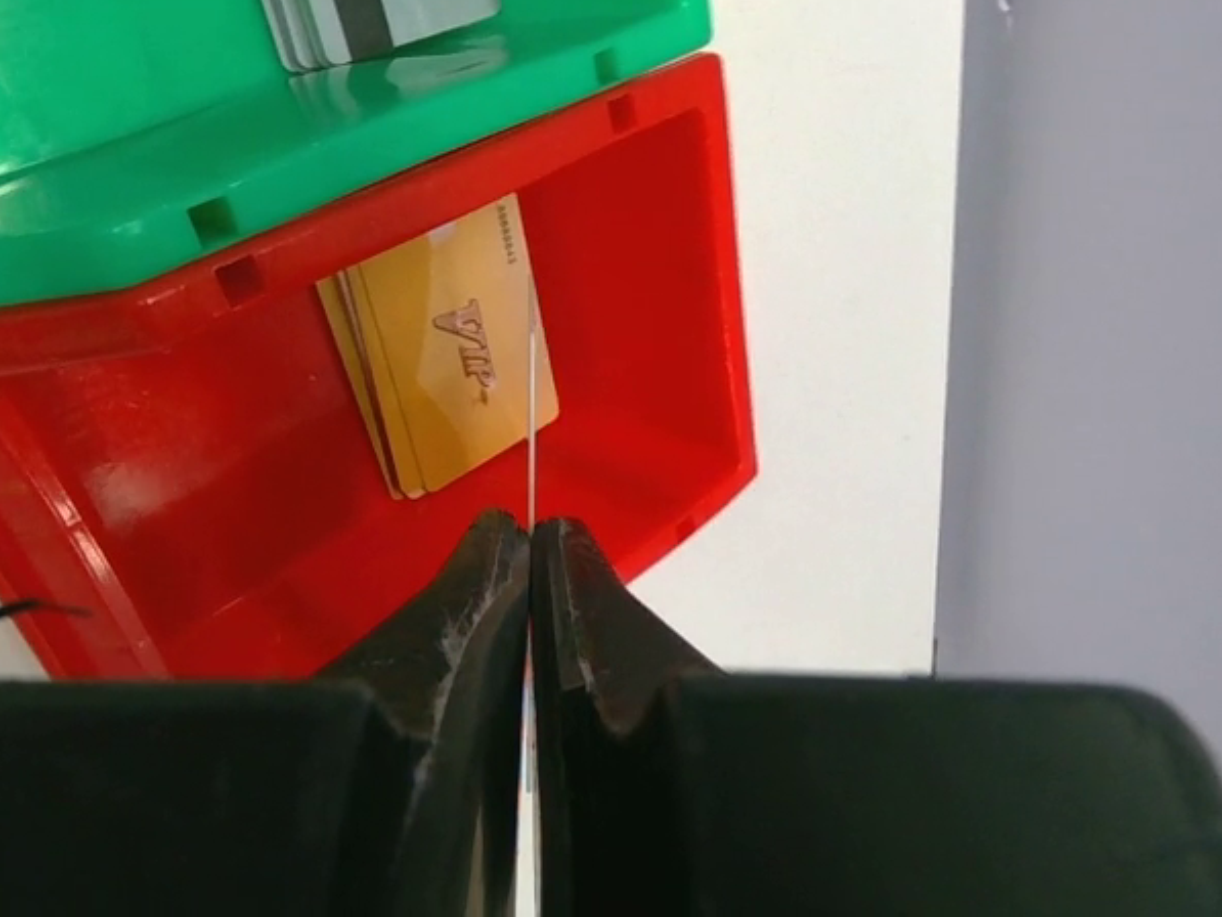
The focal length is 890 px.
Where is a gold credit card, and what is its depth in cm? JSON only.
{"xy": [426, 308], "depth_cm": 24.3}
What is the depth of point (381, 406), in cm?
24.4
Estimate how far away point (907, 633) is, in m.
0.57
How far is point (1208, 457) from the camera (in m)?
0.44
